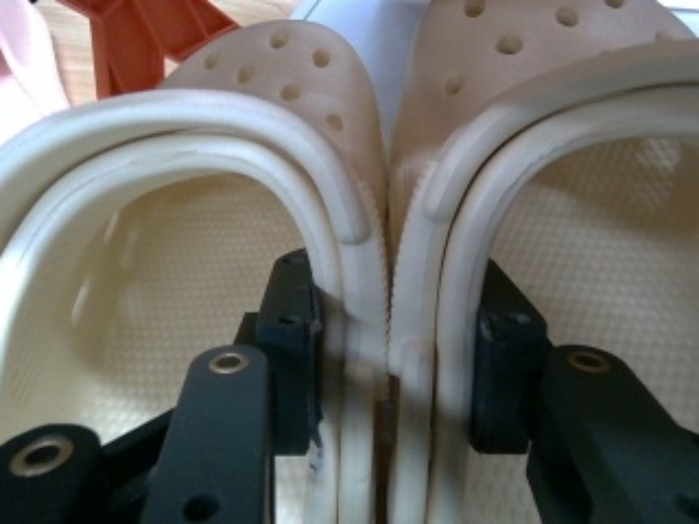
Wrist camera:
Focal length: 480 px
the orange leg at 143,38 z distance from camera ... 211 mm
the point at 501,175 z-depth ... 77 mm
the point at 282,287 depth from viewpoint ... 90 mm
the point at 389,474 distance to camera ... 93 mm
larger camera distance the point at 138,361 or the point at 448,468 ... The point at 138,361
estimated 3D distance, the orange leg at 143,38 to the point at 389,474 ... 211 mm
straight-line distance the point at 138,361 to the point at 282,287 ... 93 mm
